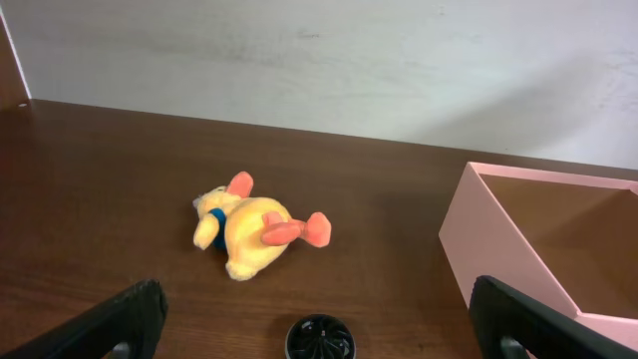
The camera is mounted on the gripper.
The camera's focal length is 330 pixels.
(1) Left or right: where is the yellow-orange plush toy relative to the jaws?
Solution: Left, as far as I can tell.
(2) In the approach direction, what's the distance between the fingertips and the black round disc? Roughly is fine.
Solution: 4 inches forward.
(3) Report the black round disc's offset above or below the gripper's aim line in the end effector's frame. Roughly is fine.
Solution: A correction of 5 inches down.
